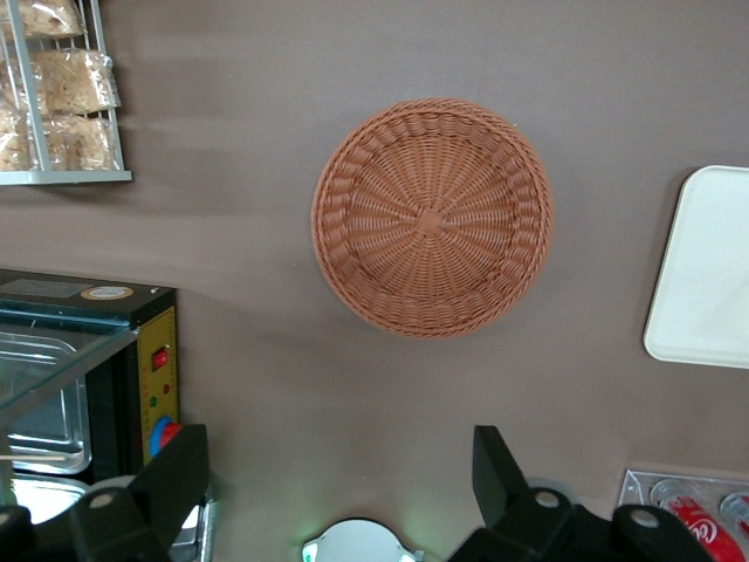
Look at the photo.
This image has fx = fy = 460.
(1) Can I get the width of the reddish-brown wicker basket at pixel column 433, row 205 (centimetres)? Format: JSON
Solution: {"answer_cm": 28.9}
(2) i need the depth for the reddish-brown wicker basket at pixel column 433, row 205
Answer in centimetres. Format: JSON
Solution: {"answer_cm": 58.9}
